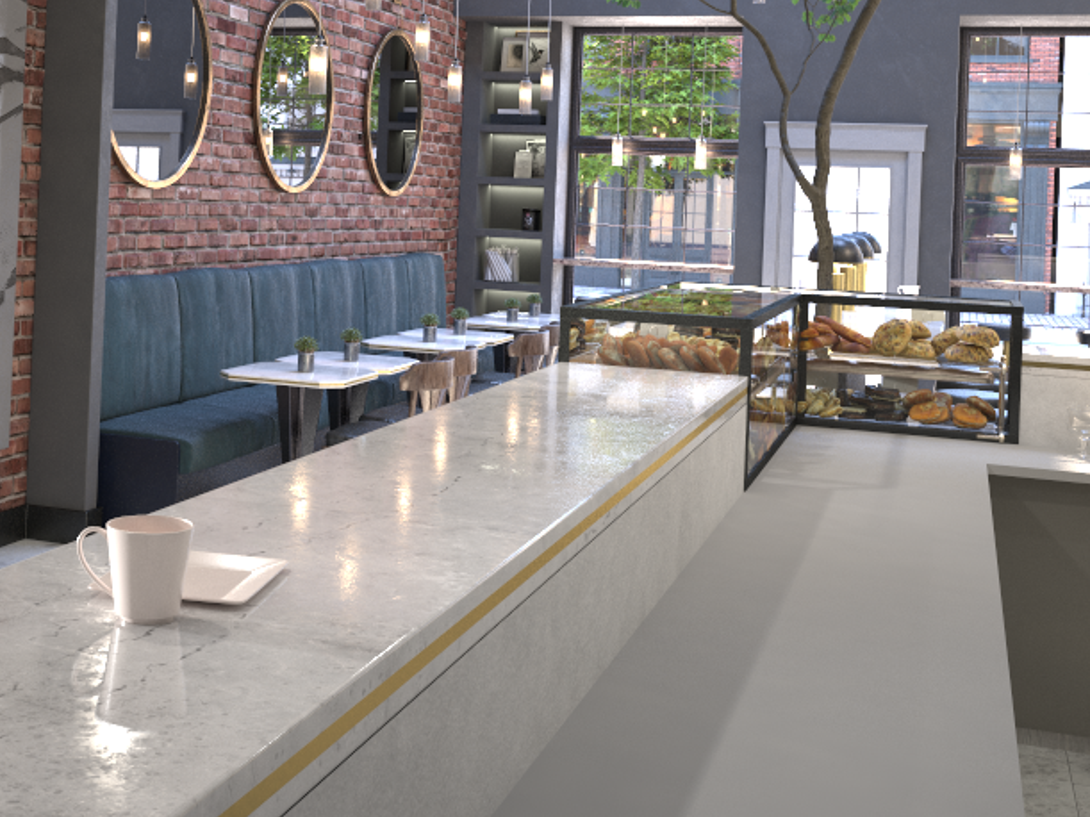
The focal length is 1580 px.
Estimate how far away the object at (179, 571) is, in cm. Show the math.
Opposite edges: (112, 599), (284, 560)
Actual size ≈ 19.2 cm
Apparent size = sqrt((284 - 112)^2 + (599 - 560)^2) = 176 px
Depth = focal length * actual size / apparent size = 1580 * 19.2 / 176 = 172.4 cm
